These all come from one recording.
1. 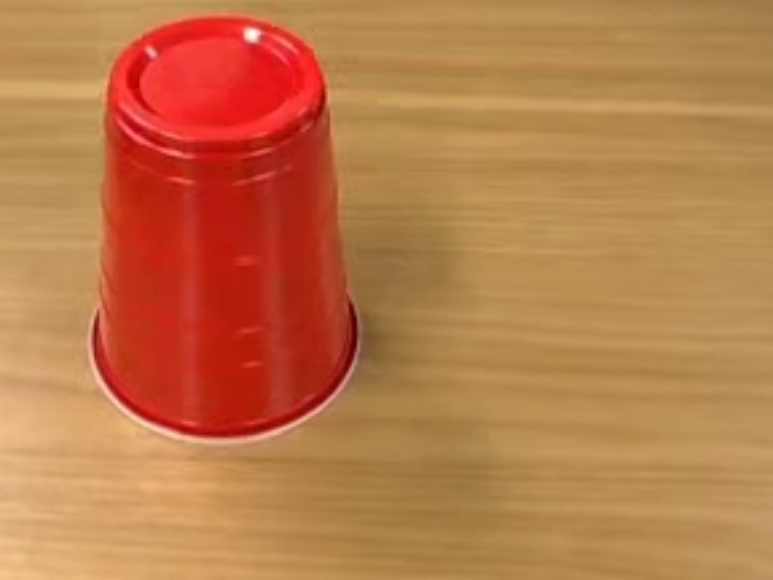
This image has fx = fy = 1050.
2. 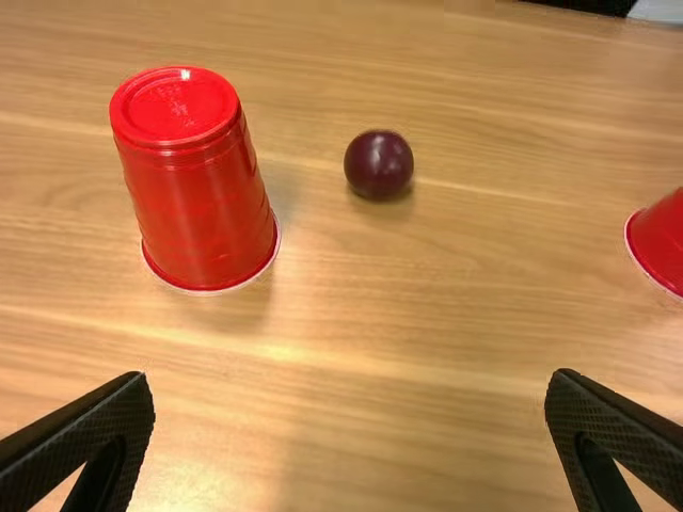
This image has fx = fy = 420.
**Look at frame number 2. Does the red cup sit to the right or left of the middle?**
left

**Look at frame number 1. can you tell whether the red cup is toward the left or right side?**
left

